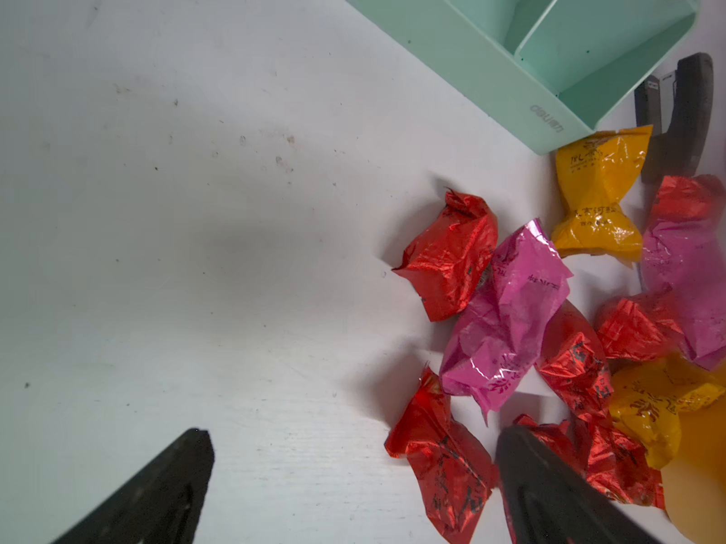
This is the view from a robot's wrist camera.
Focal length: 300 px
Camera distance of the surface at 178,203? About 0.160m
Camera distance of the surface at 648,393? About 0.235m
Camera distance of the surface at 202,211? About 0.164m
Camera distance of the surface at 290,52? About 0.186m
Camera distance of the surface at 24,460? About 0.135m
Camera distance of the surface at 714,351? About 0.260m
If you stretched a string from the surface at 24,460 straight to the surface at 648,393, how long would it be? About 0.383m
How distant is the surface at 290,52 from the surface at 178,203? About 0.110m
